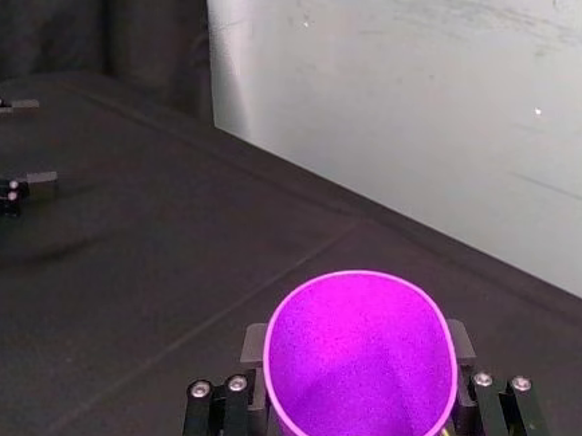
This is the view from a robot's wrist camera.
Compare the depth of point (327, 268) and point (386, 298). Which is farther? point (327, 268)
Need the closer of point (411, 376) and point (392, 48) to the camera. point (411, 376)
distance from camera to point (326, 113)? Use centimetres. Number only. 88.5
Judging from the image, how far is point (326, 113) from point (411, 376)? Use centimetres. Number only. 74.3
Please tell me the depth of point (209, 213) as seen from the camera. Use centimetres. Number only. 49.5
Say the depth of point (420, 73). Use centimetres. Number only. 72.6
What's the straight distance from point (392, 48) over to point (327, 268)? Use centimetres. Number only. 44.0
